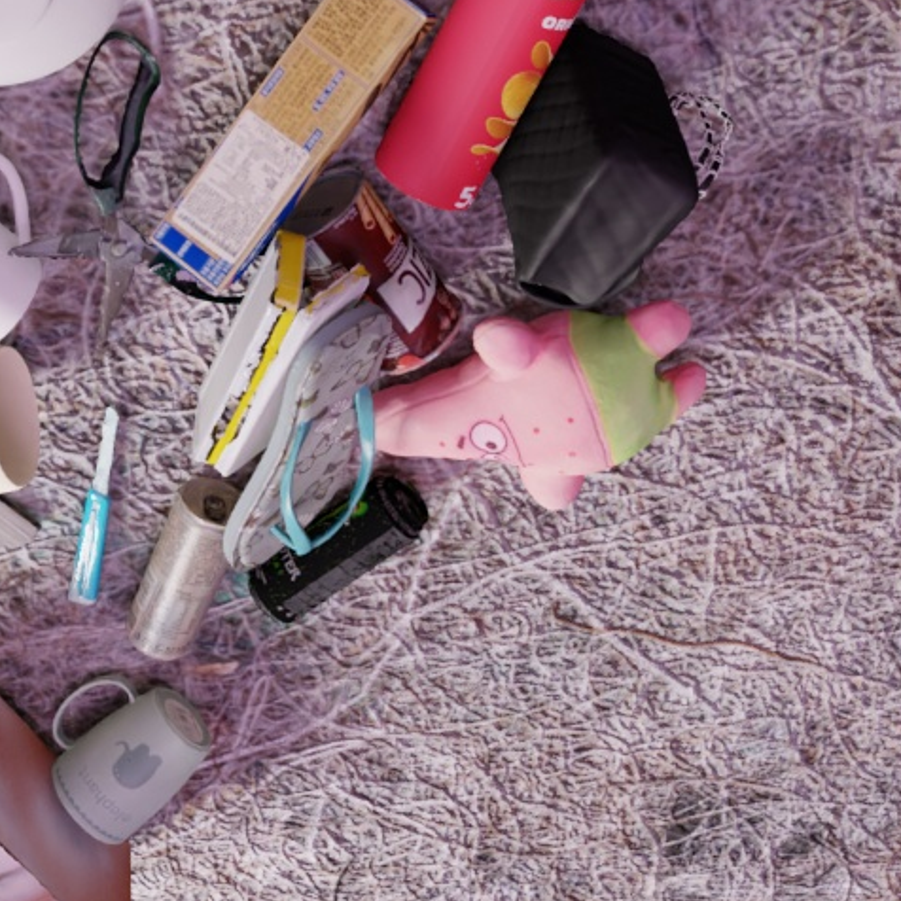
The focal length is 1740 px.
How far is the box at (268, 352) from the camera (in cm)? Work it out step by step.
Opposite edges: (321, 250), (203, 466)
True span ~ 15.6 cm
Apparent span = sqrt((321 - 203)**2 + (466 - 250)**2) = 246 px
Distance from the camera = focal length * true span / apparent span = 1740 * 15.6 / 246 = 110.3 cm
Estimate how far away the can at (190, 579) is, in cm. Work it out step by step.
Opposite edges: (221, 477), (150, 658)
True span ~ 13.9 cm
Apparent span = sqrt((221 - 150)**2 + (658 - 477)**2) = 194 px
Distance from the camera = focal length * true span / apparent span = 1740 * 13.9 / 194 = 124.7 cm
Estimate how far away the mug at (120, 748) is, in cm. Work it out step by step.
Opposite edges: (115, 675), (115, 844)
True span ~ 12.9 cm
Apparent span = 844 - 675 = 169 px
Distance from the camera = focal length * true span / apparent span = 1740 * 12.9 / 169 = 132.8 cm
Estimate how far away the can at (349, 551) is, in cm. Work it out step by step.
Opposite edges: (261, 608), (419, 491)
True span ~ 14.0 cm
Apparent span = sqrt((419 - 261)**2 + (608 - 491)**2) = 197 px
Distance from the camera = focal length * true span / apparent span = 1740 * 14.0 / 197 = 123.7 cm
